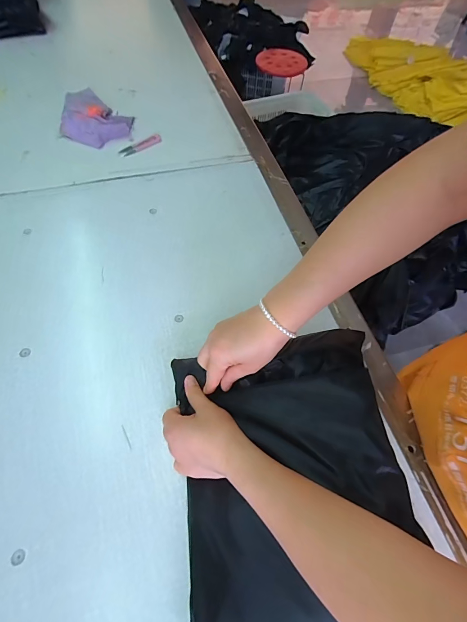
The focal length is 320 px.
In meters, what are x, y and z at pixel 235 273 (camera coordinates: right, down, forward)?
(0.004, -0.066, 0.552)

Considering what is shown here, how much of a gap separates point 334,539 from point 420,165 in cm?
31.4

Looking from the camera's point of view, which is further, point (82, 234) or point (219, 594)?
point (82, 234)

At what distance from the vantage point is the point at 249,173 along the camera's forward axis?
26.43 inches

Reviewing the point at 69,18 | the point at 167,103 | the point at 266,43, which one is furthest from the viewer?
the point at 266,43

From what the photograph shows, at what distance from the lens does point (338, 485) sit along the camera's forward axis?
0.996ft

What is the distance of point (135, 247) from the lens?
0.557 metres

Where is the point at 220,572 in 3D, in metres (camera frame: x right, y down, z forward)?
(-0.013, 0.250, 0.301)

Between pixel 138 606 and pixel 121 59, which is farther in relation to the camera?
pixel 121 59

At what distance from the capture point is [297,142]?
101.8cm

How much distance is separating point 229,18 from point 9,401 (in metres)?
2.654

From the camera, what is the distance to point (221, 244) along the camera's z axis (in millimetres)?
583

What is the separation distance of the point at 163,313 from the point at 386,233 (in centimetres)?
33.0

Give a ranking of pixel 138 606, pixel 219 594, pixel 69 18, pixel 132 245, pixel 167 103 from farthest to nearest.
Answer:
pixel 69 18, pixel 167 103, pixel 132 245, pixel 138 606, pixel 219 594

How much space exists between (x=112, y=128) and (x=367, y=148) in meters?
0.743

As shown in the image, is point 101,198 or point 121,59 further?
point 121,59

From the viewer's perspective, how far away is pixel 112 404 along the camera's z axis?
42.3 cm

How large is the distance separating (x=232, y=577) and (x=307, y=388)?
7.57 inches

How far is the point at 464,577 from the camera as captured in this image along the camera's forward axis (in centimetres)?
20.4

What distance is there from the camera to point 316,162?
1.038 m

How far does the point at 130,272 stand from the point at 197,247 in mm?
127

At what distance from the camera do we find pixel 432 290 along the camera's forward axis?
105.0cm

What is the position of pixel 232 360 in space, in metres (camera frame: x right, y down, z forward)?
(-0.001, 0.052, 0.334)
